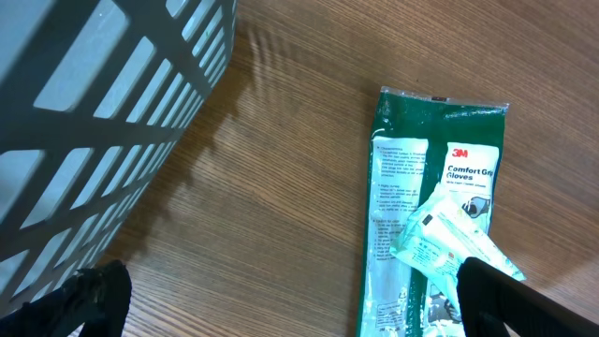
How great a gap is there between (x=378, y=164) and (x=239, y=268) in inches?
6.49

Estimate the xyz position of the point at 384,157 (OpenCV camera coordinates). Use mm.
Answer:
(79, -11, 288)

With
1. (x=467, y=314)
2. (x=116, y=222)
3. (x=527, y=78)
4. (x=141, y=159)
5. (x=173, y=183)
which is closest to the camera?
(x=467, y=314)

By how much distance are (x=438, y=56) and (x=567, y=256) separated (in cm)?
26.0

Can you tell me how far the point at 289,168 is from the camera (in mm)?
288

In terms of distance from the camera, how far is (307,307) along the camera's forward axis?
296 millimetres

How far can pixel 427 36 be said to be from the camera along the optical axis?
29.6cm

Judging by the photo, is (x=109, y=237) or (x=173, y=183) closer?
(x=109, y=237)

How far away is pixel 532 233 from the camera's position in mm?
321

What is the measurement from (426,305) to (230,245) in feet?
0.629

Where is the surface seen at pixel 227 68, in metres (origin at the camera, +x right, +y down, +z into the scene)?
(-0.067, -0.092, 0.277)

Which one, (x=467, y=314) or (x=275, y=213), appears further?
(x=275, y=213)

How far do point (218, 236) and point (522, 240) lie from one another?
31.5 cm

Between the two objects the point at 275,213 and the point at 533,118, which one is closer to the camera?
the point at 275,213

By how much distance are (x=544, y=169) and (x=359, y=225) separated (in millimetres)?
208

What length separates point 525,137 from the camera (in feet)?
1.029

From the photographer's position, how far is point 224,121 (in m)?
0.279

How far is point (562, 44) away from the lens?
0.313 m

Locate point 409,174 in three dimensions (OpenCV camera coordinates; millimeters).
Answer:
(103, 5, 287)

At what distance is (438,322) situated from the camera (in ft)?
0.934

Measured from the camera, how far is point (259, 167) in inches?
11.21

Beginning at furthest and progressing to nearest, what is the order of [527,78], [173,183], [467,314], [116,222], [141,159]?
[527,78] > [173,183] > [116,222] > [141,159] > [467,314]

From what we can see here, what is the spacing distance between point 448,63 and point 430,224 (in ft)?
0.523
